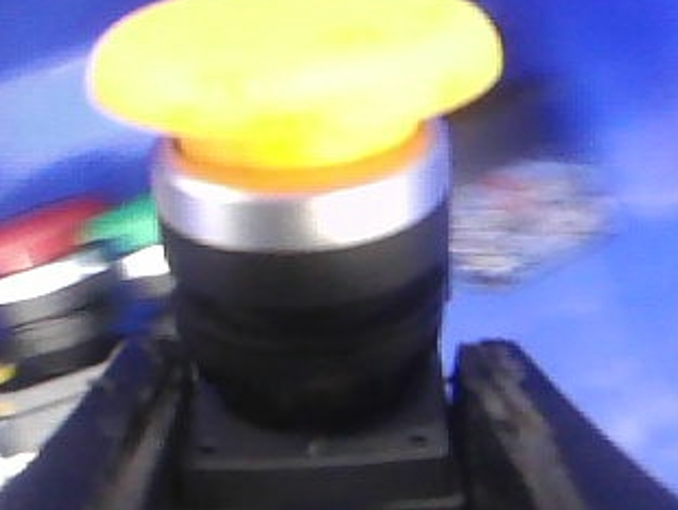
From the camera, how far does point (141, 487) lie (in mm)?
93

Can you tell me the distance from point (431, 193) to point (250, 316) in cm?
2.1

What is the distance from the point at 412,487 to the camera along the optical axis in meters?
0.11

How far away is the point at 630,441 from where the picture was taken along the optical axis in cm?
29.1

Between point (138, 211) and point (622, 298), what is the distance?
12.2cm

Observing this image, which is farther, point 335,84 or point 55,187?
point 55,187

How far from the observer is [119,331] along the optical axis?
0.806 feet

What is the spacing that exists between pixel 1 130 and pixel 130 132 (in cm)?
3.2

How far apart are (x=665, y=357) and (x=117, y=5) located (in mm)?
161

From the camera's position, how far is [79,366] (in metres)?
0.24

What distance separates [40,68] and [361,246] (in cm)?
18.8

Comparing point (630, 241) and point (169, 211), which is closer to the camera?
point (169, 211)

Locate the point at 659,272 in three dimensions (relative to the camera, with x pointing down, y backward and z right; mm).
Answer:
(4, -260, 76)

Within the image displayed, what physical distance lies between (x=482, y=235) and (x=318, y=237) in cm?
17.4

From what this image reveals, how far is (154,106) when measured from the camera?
0.321ft

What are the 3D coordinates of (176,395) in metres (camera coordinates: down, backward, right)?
(0.014, -0.111, -0.017)

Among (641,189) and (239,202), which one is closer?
(239,202)

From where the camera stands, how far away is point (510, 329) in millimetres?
286

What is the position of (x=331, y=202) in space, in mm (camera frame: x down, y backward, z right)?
(-5, -98, -1)

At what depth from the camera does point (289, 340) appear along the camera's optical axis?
0.343 ft

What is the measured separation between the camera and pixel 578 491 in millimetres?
86
